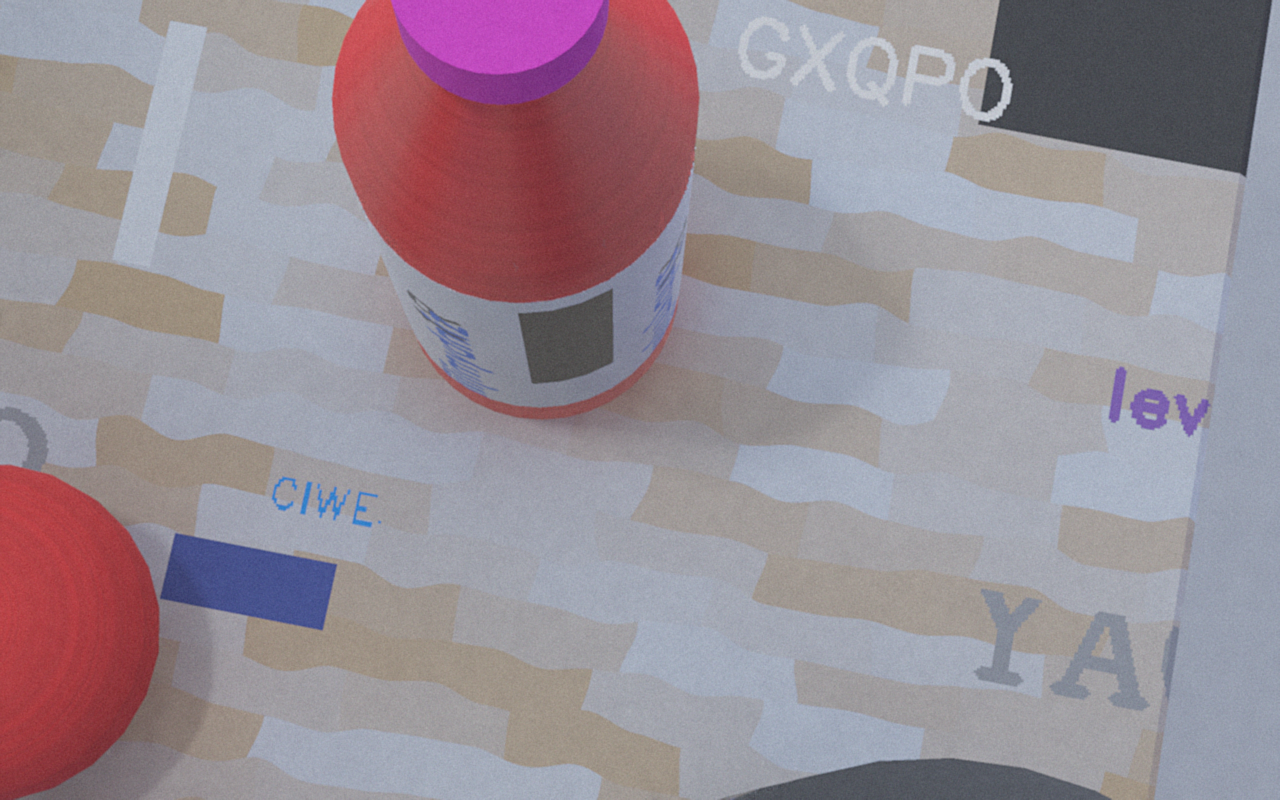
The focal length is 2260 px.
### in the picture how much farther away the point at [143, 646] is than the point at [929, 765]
Roughly 19.7 cm.

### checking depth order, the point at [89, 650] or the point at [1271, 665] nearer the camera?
The nearer one is the point at [89, 650].

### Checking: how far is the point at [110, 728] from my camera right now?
Estimated at 43.0 cm.

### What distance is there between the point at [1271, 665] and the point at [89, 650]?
~85.6 cm

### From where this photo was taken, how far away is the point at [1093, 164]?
Its depth is about 49.1 cm.

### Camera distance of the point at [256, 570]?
The depth is 47.3 cm.

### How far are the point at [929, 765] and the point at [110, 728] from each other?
~23.6 cm

